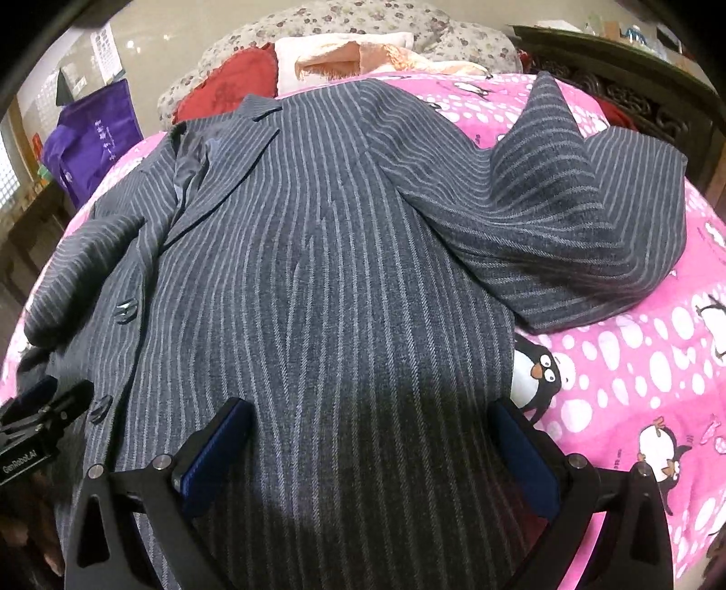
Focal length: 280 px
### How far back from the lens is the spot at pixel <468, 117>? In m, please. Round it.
It's about 0.21 m away.

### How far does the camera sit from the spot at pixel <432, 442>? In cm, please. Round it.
Close to 9 cm.

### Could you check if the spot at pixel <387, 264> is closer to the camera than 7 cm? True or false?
false

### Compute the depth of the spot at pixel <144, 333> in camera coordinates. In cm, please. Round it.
Around 13 cm.

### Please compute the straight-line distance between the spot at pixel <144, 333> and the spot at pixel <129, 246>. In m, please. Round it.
Approximately 0.14 m.

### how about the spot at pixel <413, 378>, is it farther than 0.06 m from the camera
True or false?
true

